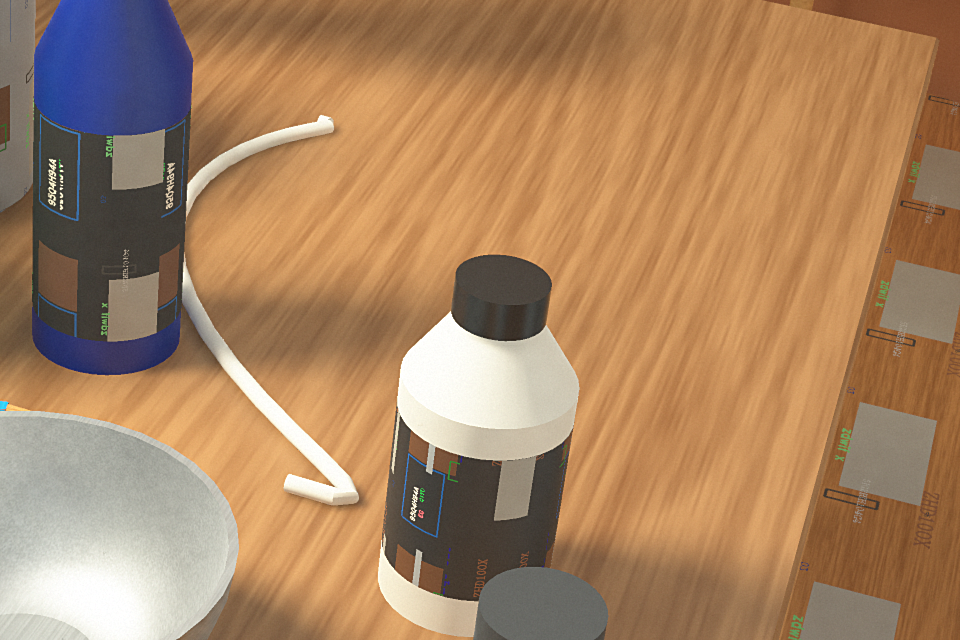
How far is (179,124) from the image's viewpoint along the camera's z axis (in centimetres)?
79.3

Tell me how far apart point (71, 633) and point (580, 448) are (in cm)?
21.3

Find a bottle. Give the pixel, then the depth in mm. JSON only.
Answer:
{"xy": [477, 446], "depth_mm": 687}

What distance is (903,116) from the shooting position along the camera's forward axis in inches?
43.27

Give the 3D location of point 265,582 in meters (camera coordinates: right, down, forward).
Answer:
(-0.071, 0.087, 0.738)

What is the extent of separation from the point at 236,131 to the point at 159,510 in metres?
0.333

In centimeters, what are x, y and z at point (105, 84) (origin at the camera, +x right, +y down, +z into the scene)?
(-12.9, -8.1, 76.9)

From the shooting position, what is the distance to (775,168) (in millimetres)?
1036

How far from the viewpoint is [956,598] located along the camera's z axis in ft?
6.552

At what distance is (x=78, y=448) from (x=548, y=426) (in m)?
0.151

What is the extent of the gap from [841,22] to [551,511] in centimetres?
54.9

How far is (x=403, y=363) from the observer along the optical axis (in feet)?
2.318

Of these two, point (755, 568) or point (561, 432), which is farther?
point (755, 568)

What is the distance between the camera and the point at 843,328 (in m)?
0.919

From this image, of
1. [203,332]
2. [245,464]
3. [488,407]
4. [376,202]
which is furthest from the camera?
[376,202]

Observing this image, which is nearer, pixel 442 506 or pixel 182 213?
pixel 442 506

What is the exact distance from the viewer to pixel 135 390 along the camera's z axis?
2.704 feet

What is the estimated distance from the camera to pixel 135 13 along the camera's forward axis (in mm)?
768
